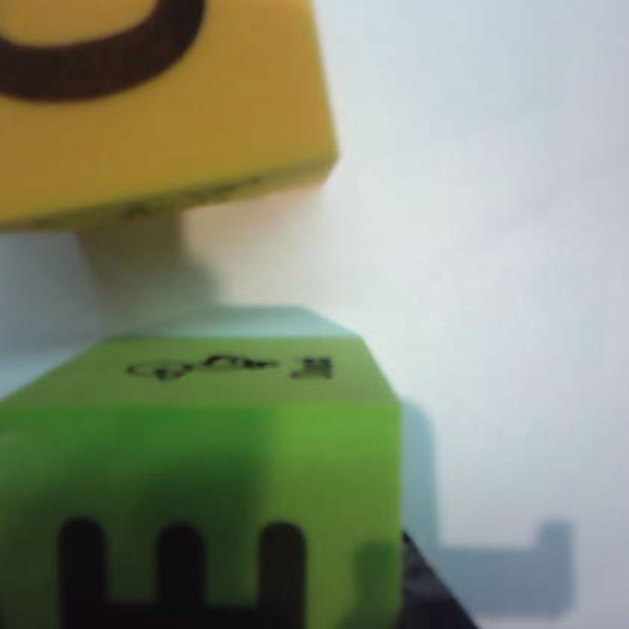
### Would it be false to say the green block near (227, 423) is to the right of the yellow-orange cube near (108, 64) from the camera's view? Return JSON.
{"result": "no"}

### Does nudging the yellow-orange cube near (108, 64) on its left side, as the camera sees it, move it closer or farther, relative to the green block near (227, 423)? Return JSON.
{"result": "closer"}

